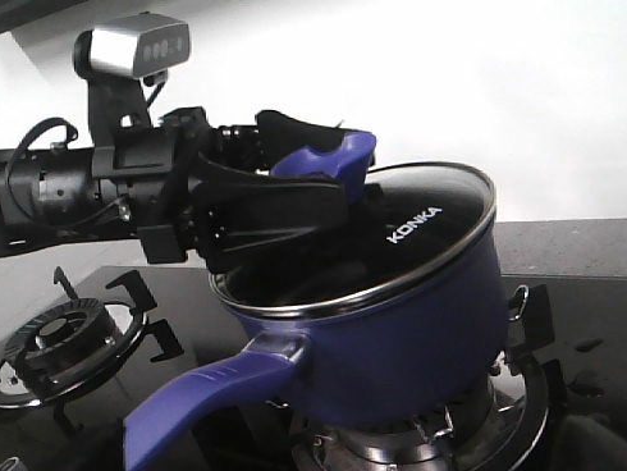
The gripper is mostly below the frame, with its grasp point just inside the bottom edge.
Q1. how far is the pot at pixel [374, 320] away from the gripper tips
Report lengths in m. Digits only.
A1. 0.193

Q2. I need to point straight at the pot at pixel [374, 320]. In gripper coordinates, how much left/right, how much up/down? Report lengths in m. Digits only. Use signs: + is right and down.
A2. (0.014, 0.050)

